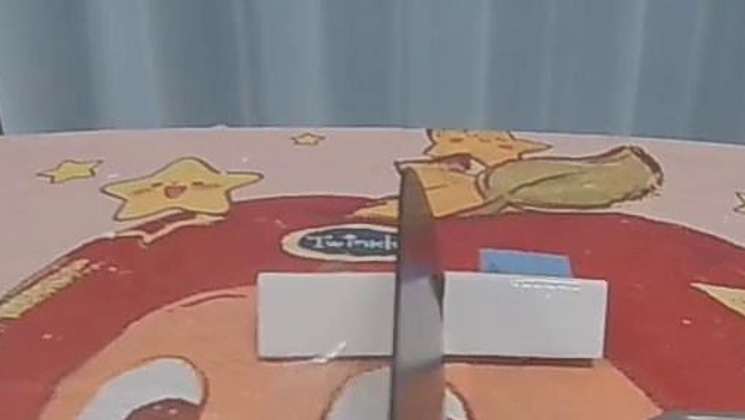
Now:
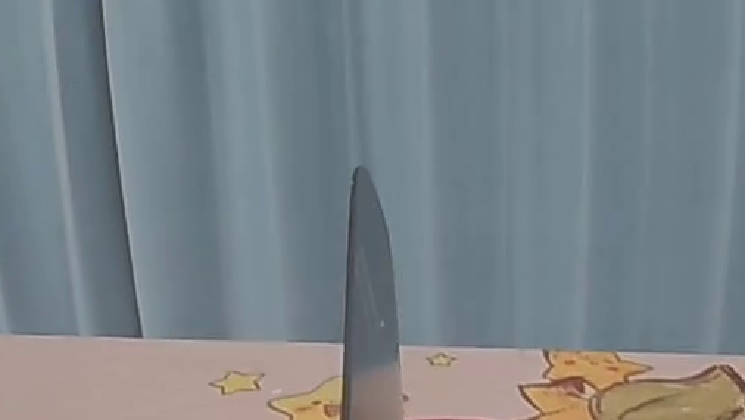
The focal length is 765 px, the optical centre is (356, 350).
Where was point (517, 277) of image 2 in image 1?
[412, 83]
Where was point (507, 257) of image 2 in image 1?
[400, 61]
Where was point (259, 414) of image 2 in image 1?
[89, 200]
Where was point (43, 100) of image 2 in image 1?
out of view
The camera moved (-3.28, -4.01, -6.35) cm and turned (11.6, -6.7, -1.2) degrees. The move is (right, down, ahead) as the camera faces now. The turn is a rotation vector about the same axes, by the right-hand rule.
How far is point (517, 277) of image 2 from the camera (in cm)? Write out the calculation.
In image 1: (412, 83)
Lens distortion: too large to triangulate
Depth ≈ 102.2 cm
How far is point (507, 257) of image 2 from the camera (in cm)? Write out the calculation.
In image 1: (400, 61)
Lens distortion: too large to triangulate
Depth ≈ 101.4 cm
